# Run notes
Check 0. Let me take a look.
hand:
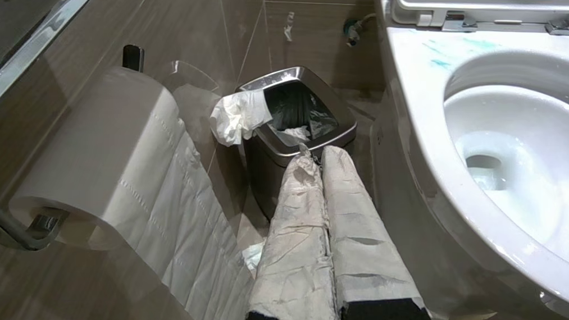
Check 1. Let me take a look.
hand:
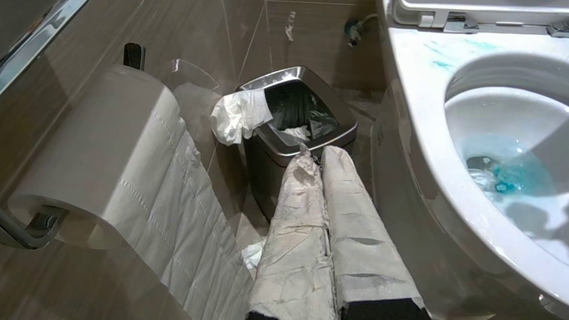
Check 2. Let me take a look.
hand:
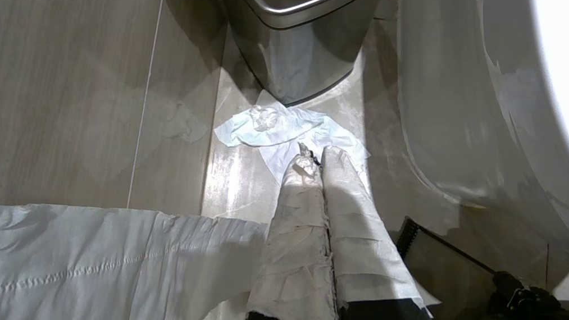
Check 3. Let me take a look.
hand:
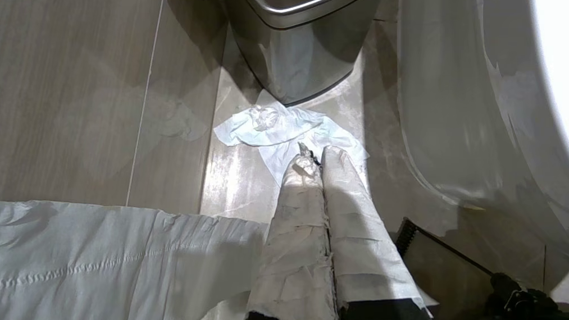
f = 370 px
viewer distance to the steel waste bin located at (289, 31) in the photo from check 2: 16.6 inches.
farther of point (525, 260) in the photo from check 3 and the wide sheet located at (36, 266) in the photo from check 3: Point (525, 260) in the photo from check 3.
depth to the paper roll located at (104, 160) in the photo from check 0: 7.9 inches.
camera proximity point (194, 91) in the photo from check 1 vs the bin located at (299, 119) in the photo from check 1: Point (194, 91) in the photo from check 1.
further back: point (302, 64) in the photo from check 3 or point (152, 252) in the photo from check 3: Point (302, 64) in the photo from check 3.
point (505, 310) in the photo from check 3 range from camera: 18.1 inches.
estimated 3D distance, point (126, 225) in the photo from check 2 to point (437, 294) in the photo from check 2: 23.5 inches.
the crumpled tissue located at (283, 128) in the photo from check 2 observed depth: 26.2 inches.
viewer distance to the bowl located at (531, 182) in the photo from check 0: 24.3 inches.
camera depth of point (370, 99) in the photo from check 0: 46.7 inches.
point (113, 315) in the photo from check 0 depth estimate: 14.1 inches.
